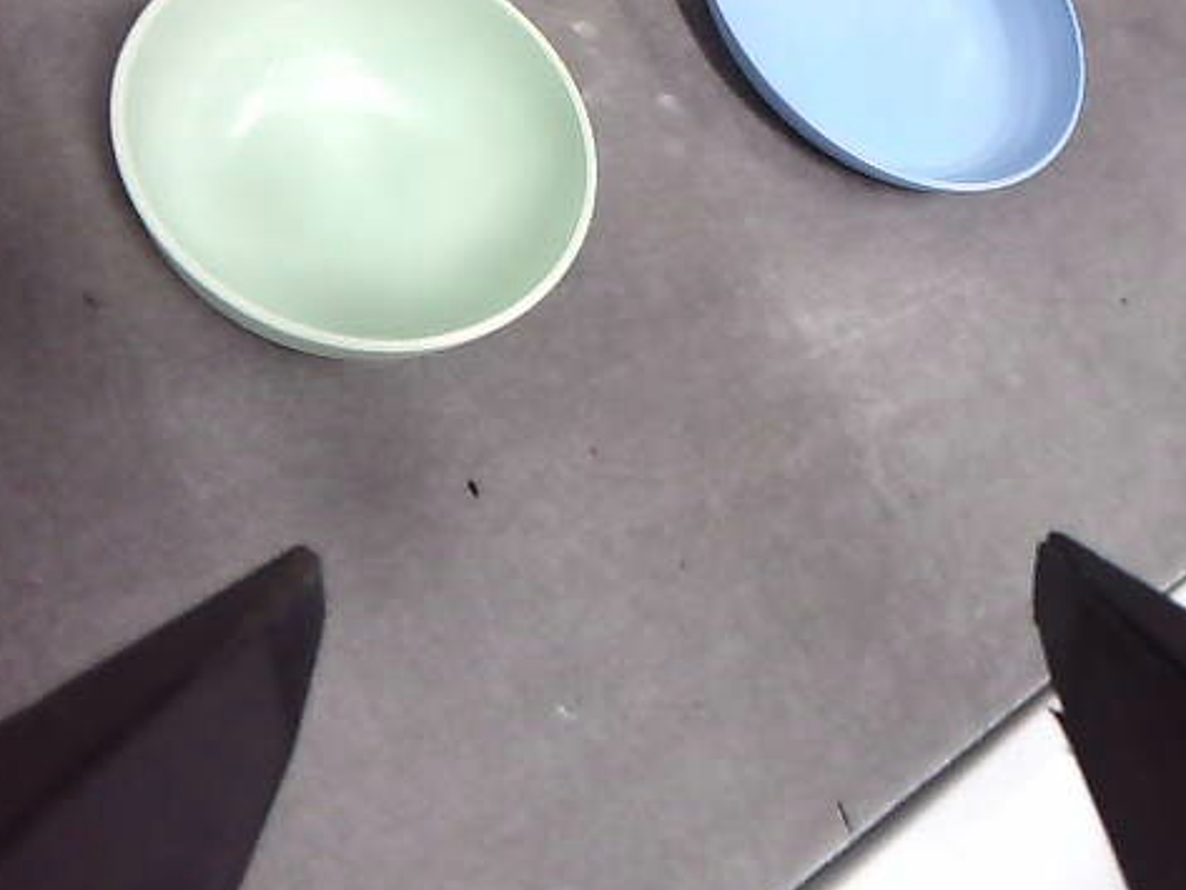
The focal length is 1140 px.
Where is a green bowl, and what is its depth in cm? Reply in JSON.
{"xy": [354, 154], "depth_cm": 37.7}
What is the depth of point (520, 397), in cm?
38.0
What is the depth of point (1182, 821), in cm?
9.2
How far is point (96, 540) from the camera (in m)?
0.310
